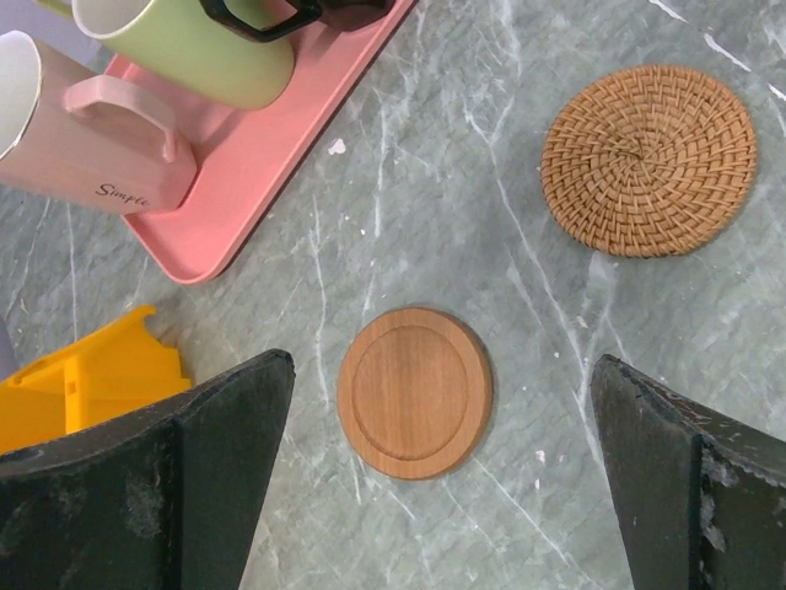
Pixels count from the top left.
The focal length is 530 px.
Prompt: From the tips of the fingers, how far is it to the tray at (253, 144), in cm?
Response: 28.0

Prompt: Distance, please: fingertips to the woven coaster at (647, 156). (in cm)
Response: 16.4

